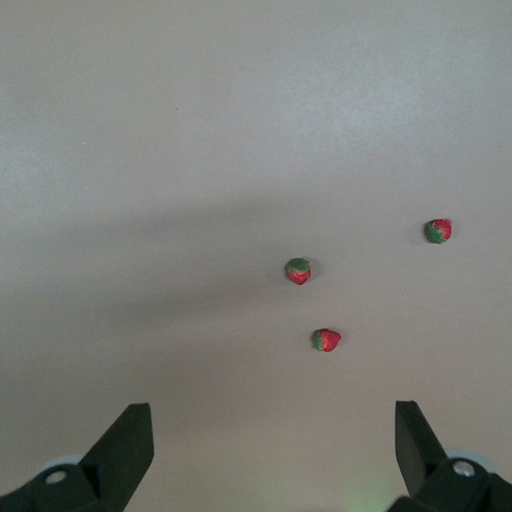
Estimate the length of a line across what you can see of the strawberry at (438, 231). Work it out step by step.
True size ≈ 3.3 cm
Endpoints: (425, 231), (451, 231)
Size in pixels = 451 - 425 = 26 px
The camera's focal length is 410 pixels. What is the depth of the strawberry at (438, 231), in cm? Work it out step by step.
Distance = focal length · true size / size in pixels = 410 · 3.3 / 26 = 52.0 cm
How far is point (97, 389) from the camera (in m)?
0.604
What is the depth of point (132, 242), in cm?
54.9
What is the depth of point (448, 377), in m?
0.607
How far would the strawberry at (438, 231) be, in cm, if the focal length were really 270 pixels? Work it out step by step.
Distance = focal length · true size / size in pixels = 270 · 3.3 / 26 = 34.3 cm
